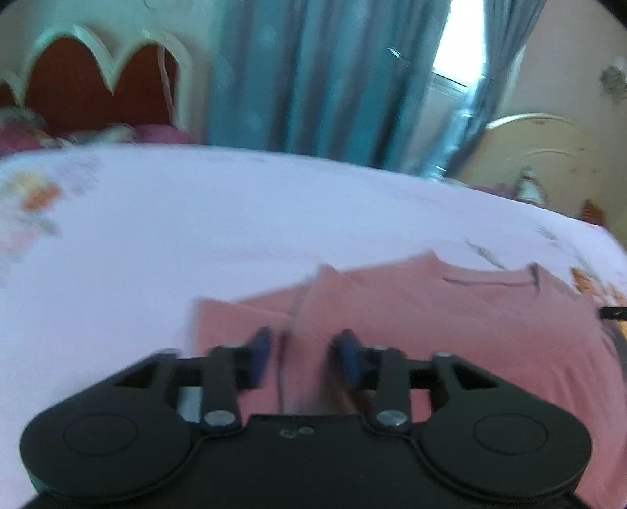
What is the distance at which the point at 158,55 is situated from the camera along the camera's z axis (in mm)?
847

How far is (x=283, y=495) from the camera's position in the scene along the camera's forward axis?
0.040 m

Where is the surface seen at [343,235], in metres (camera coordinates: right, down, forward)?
(0.036, -0.030, 0.280)

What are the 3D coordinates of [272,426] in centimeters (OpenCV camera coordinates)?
(-0.8, 3.7, 5.9)

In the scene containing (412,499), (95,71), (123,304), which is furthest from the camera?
(95,71)

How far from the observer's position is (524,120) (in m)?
1.043

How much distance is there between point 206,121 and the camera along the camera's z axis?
3.567ft

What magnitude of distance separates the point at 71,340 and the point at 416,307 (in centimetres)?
24.2

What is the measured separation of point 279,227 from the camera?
0.894 ft

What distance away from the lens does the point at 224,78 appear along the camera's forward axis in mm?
932

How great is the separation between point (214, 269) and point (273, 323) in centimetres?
7.9

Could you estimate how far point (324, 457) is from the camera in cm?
5.0

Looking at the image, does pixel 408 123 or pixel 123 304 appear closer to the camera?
pixel 123 304

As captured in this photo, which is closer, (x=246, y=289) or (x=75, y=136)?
(x=246, y=289)

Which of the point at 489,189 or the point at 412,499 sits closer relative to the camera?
the point at 412,499

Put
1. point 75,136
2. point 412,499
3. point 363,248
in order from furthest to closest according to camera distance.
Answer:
point 75,136 → point 363,248 → point 412,499

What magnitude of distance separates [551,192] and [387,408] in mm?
1981

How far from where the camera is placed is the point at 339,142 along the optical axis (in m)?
1.164

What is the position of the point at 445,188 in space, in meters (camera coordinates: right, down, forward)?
(0.231, -0.131, 0.433)

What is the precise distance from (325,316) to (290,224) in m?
0.130

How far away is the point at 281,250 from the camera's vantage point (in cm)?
24.8

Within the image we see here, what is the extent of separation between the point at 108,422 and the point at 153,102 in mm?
1335

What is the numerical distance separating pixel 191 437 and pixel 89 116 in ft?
5.012
